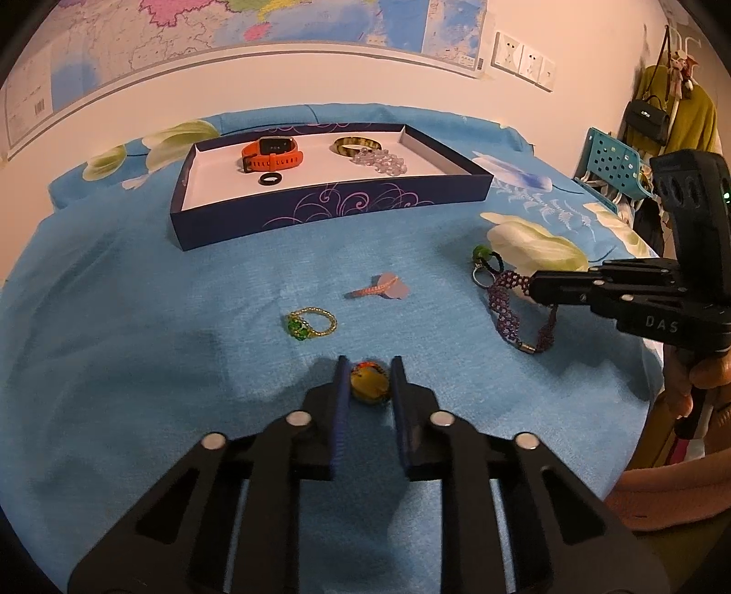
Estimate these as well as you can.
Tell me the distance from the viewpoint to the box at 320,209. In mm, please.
204

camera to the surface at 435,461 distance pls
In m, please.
0.06

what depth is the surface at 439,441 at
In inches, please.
3

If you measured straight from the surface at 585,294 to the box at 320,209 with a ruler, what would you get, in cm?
19

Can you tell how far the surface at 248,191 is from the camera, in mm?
233

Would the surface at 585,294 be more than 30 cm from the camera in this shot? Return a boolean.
False

